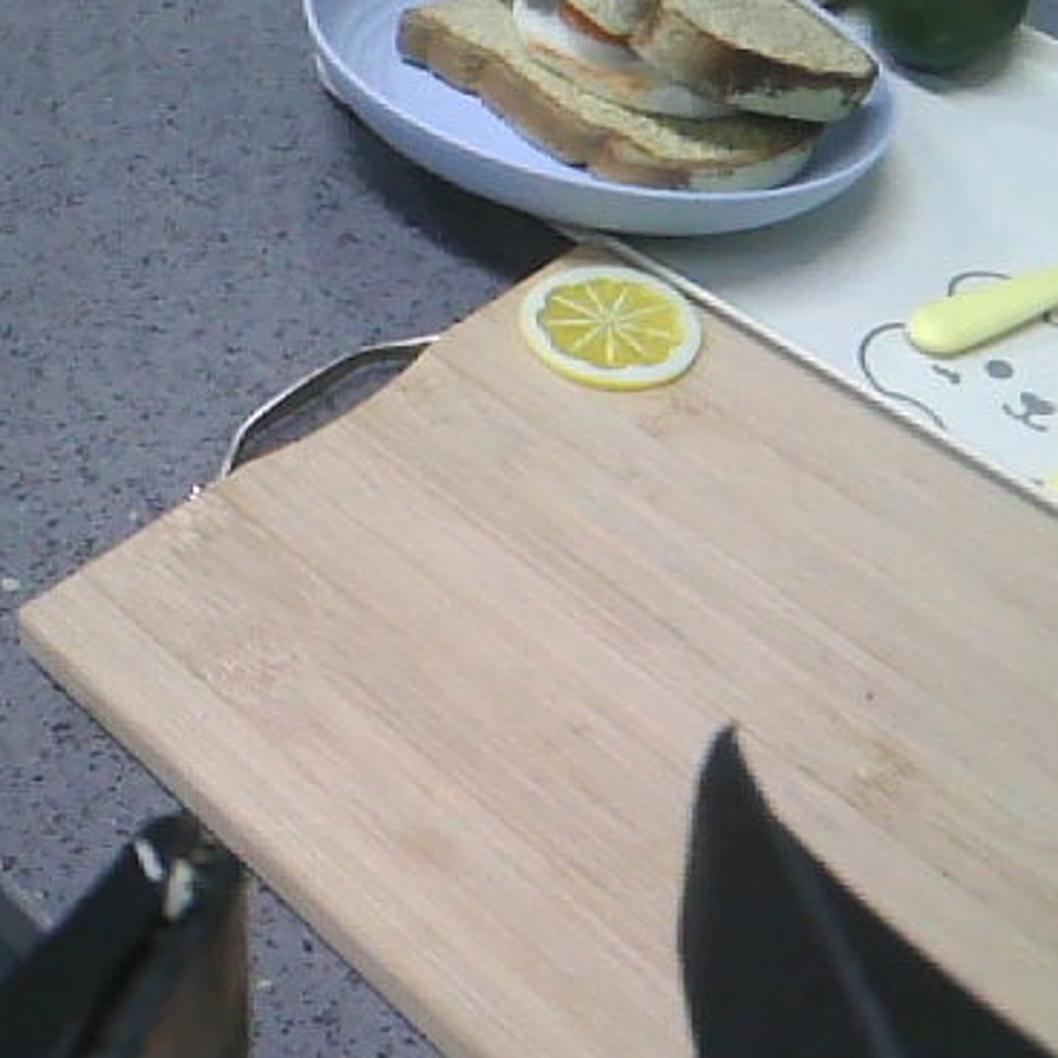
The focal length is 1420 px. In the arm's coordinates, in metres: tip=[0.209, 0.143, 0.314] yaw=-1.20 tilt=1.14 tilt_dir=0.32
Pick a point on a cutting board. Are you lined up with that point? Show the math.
Cutting board: at (439, 652)
Spot straight below the gripper: below the image
Offset right in the image ≈ 0.014 m
Offset up in the image ≈ 0.174 m
Image right, in the arm's axes = (cos(yaw), sin(yaw)) = (cos(-1.20), sin(-1.20)) = (0.362, -0.932)
Image up, in the arm's axes = (-sin(yaw), cos(yaw)) = (0.932, 0.362)
Move = offset right × image right + offset up × image up = 0.014 × (0.362, -0.932) + 0.174 × (0.932, 0.362) = (0.167, 0.050) m
New position = tip + move = (0.209, 0.143) + (0.167, 0.050) = (0.376, 0.193) m
Length of the move = √(0.167² + 0.050²) = 0.174 m
Lined up (within 0.02 m)? 0.174 ≥ 0.02, so no
